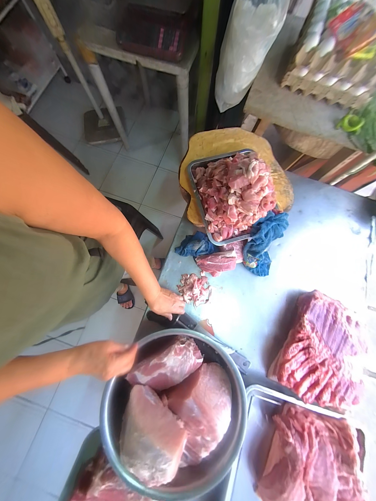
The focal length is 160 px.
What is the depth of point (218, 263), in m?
0.556
